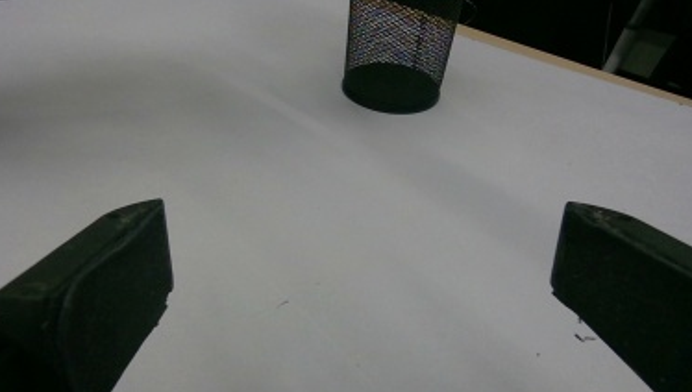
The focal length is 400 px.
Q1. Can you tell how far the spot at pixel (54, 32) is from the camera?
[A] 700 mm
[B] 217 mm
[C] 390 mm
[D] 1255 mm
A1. C

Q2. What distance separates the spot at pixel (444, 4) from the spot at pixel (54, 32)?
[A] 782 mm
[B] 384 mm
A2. B

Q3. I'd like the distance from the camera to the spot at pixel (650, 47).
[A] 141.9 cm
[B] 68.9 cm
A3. A

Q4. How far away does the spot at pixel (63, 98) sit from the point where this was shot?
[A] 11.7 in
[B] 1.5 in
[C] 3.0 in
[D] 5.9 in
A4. A

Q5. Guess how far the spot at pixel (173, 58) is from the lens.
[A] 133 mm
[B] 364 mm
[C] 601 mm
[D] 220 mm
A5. B

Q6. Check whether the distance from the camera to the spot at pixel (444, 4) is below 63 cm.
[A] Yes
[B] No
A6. A

